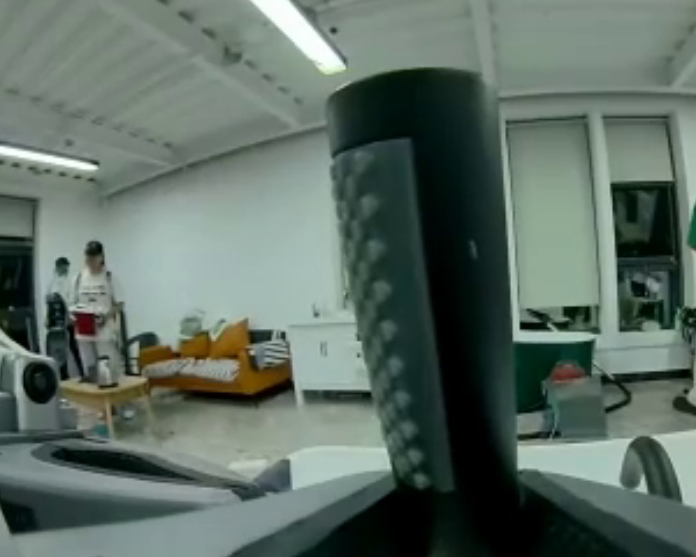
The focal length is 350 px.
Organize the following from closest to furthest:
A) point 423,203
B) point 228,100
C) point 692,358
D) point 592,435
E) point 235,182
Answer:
point 423,203
point 592,435
point 692,358
point 228,100
point 235,182

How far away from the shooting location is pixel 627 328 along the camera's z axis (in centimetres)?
263.6

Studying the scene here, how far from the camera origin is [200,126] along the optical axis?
13.482 feet

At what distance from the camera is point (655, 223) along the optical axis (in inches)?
99.23

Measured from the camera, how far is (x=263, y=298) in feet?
13.857

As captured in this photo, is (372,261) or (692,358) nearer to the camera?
(372,261)

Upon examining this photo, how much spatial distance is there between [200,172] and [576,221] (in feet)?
15.038

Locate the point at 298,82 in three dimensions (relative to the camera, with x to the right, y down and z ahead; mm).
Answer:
(-556, -1862, 3283)

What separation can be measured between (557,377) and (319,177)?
124.22 inches

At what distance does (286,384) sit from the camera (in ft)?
13.418

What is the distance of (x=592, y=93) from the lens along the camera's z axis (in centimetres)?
265.0

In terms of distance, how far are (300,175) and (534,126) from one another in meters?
2.578

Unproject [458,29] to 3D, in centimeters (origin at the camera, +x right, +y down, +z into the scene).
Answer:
(72.7, -197.6, 235.3)

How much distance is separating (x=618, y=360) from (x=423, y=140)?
3.569 meters

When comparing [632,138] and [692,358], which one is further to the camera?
[632,138]

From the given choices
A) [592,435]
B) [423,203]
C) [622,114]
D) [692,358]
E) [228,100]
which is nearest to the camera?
[423,203]

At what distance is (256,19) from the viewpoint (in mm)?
2385

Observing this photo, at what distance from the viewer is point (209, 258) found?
15.036ft

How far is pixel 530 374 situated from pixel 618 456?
1.798 m

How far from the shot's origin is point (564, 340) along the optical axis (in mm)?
2244

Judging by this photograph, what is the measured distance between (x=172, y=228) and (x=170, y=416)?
8.252 feet

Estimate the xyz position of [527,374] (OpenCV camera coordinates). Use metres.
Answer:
(1.311, 0.732, 2.306)
